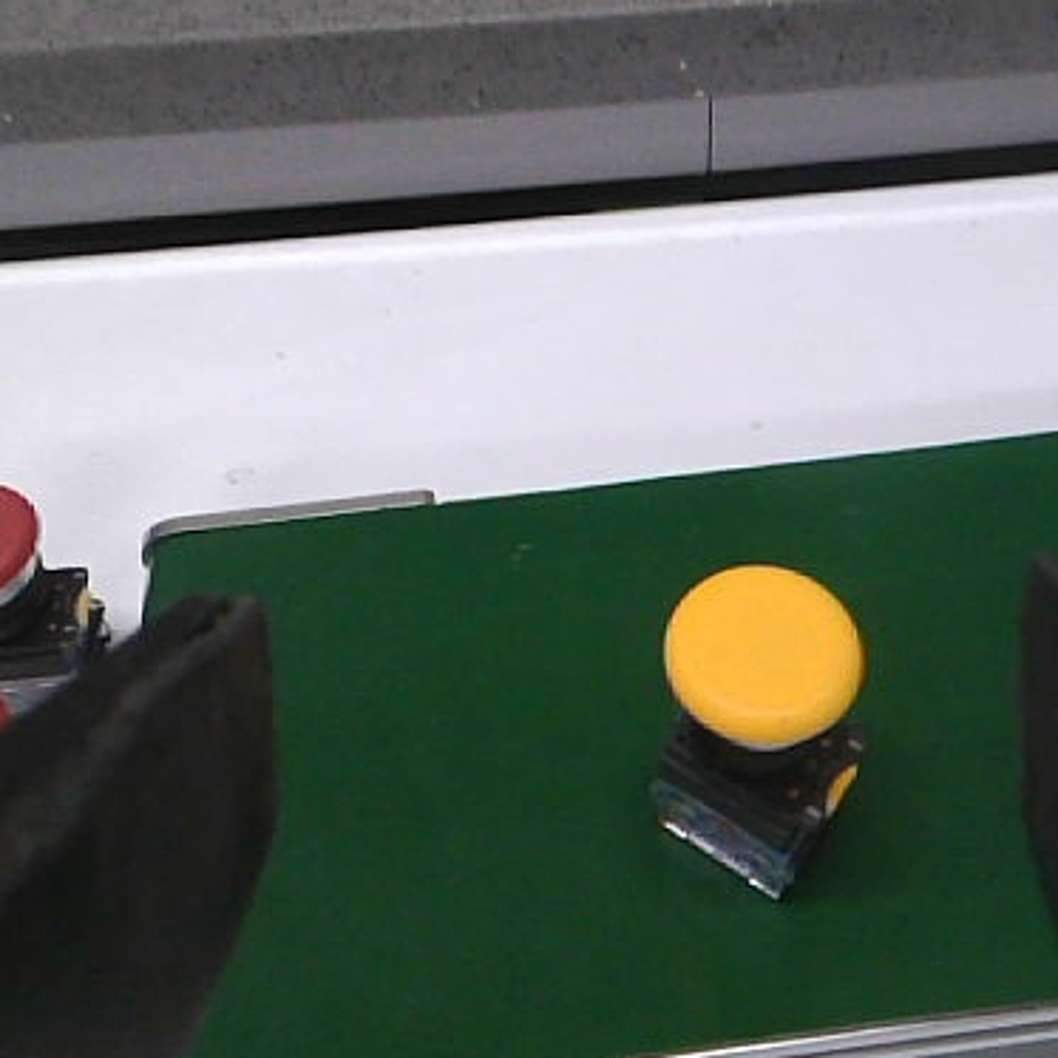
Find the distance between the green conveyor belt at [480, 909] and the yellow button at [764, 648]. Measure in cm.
About 9.5 centimeters.

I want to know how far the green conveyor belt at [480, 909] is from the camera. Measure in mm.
About 310 millimeters.

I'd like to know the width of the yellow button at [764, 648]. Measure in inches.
About 1.5 inches.

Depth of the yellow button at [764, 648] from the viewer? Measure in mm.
About 275 millimeters.

